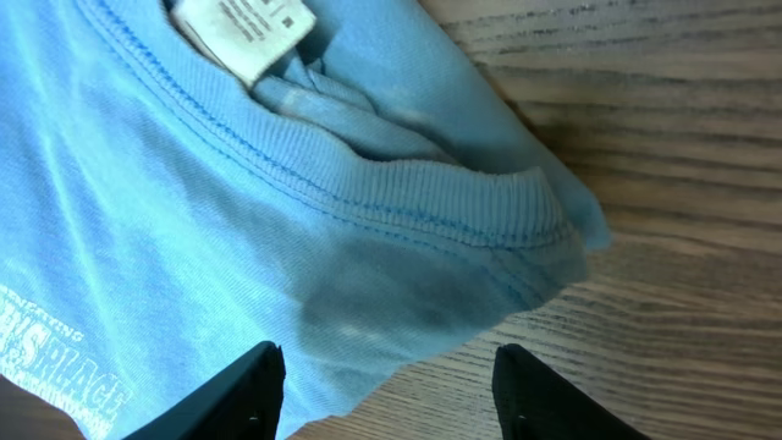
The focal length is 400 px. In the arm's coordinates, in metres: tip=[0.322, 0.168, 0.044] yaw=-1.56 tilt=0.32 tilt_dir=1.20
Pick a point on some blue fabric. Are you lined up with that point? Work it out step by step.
Blue fabric: pixel (335, 213)
Going straight down, the gripper lands at: (409, 318)
Offset right in the picture ≈ -0.023 m
Offset up in the picture ≈ 0.029 m
Picture right, in the arm's axes = (cos(yaw), sin(yaw)) = (cos(-1.56), sin(-1.56)) = (0.011, -1.000)
Picture up, in the arm's axes = (-sin(yaw), cos(yaw)) = (1.000, 0.011)
Move = offset right × picture right + offset up × picture up = -0.023 × (0.011, -1.000) + 0.029 × (1.000, 0.011) = (0.029, 0.023) m
Target = tip + move = (0.322, 0.168) + (0.029, 0.023) = (0.351, 0.191) m
Distance to move = √(0.029² + 0.023²) = 0.037 m
Lined up (within 0.02 m)? 0.037 ≥ 0.02, so no
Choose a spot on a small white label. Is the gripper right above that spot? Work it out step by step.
Small white label: pixel (242, 32)
Going straight down, the gripper lands at: (409, 318)
Offset right in the picture ≈ -0.055 m
Offset up in the picture ≈ 0.079 m
Picture right, in the arm's axes = (cos(yaw), sin(yaw)) = (cos(-1.56), sin(-1.56)) = (0.011, -1.000)
Picture up, in the arm's axes = (-sin(yaw), cos(yaw)) = (1.000, 0.011)
Move = offset right × picture right + offset up × picture up = -0.055 × (0.011, -1.000) + 0.079 × (1.000, 0.011) = (0.078, 0.056) m
Target = tip + move = (0.322, 0.168) + (0.078, 0.056) = (0.400, 0.224) m
Distance to move = √(0.078² + 0.056²) = 0.096 m
Lined up (within 0.02 m)? 0.096 ≥ 0.02, so no
